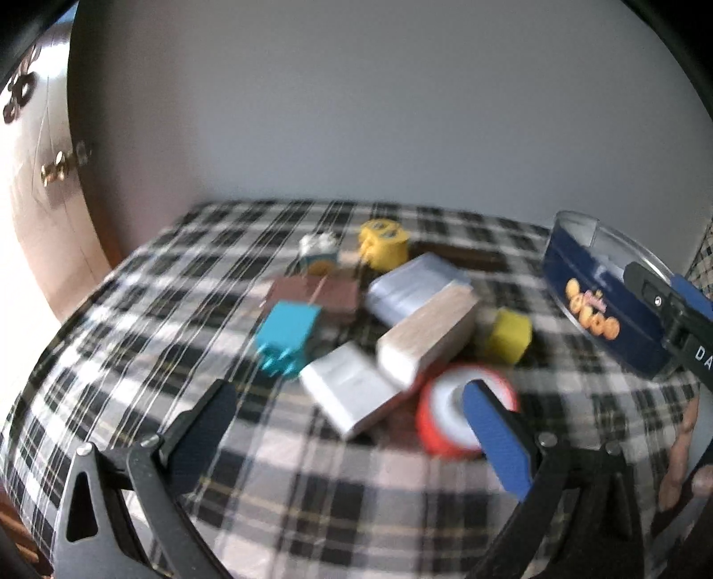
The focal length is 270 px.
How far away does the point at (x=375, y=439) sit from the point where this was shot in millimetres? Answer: 141
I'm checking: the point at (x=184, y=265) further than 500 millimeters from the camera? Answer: no
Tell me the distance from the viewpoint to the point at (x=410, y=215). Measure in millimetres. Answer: 381
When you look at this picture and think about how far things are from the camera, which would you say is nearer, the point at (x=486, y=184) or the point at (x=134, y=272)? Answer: point at (x=134, y=272)
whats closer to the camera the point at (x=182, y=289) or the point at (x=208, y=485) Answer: point at (x=208, y=485)
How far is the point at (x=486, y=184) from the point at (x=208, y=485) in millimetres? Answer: 497
